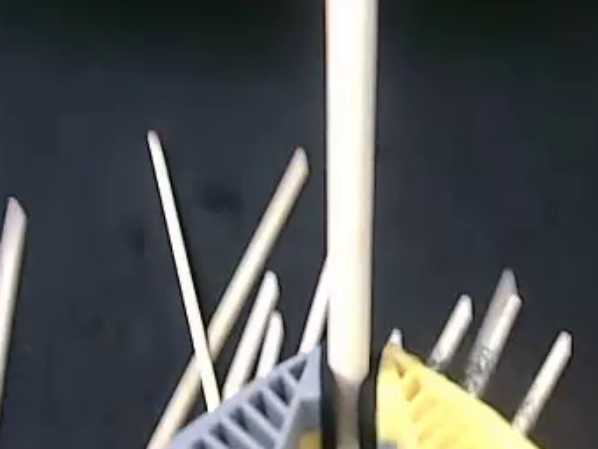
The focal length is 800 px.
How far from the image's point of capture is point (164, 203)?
1.349ft

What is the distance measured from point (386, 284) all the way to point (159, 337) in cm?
10.9

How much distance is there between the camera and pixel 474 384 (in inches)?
13.60

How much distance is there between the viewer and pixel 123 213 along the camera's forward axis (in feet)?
1.354

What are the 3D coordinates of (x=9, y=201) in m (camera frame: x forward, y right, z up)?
(0.425, -0.146, 0.011)

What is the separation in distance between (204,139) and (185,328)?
0.104 m

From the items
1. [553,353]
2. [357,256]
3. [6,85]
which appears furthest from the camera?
[6,85]

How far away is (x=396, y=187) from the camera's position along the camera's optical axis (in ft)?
1.309

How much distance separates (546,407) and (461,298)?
62 mm

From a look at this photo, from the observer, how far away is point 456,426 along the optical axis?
0.360 ft

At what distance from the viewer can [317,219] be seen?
1.297 ft

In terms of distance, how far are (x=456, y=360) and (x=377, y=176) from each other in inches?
4.09

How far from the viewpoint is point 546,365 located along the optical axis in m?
0.344

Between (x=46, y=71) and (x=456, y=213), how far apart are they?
9.50 inches

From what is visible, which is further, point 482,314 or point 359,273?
point 482,314

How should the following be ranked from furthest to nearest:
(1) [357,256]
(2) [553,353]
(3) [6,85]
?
(3) [6,85]
(2) [553,353]
(1) [357,256]

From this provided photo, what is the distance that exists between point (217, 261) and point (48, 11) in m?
0.195

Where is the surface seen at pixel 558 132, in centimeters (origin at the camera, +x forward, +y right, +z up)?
(40.2, 13.3, 4.7)

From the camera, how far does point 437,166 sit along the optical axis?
0.402 m

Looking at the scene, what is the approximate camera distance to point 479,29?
1.436ft

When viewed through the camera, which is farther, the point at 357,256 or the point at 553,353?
the point at 553,353

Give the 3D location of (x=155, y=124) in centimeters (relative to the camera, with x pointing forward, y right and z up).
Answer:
(43.5, -7.6, 5.3)

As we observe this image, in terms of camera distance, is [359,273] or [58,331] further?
[58,331]
